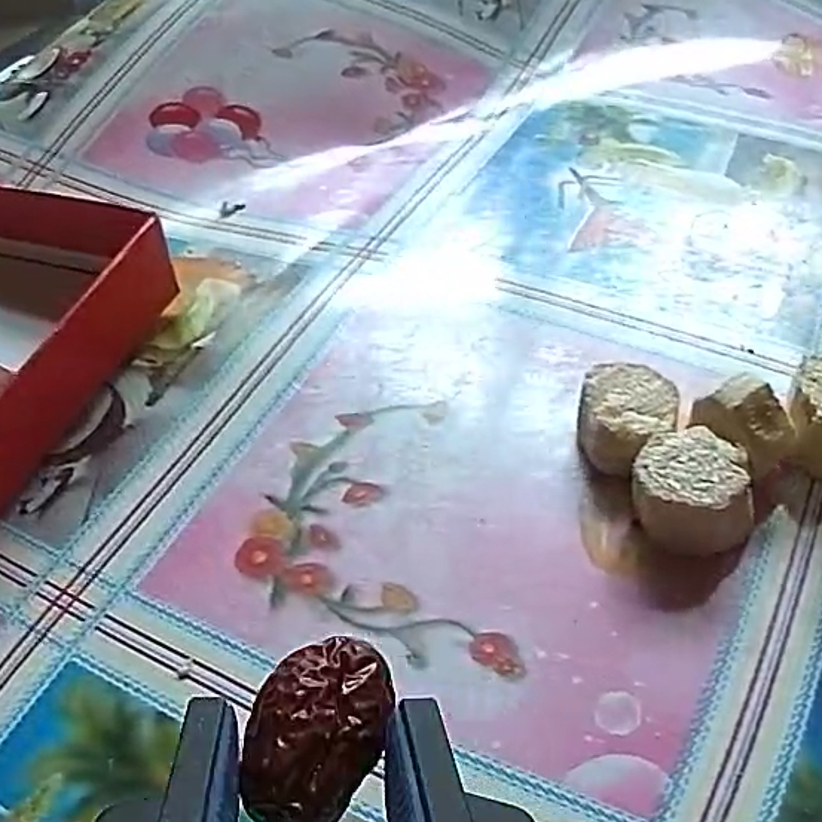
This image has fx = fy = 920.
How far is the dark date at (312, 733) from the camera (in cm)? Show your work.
Actual size ≈ 1.8 cm
Edges: (256, 696), (367, 770)
Apparent size = sqrt((367 - 256)^2 + (770 - 696)^2) = 133 px
Distance from the camera = focal length * actual size / apparent size = 920 * 1.8 / 133 = 12.5 cm
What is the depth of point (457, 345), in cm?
24.8
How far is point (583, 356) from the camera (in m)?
0.24
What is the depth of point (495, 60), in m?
0.35
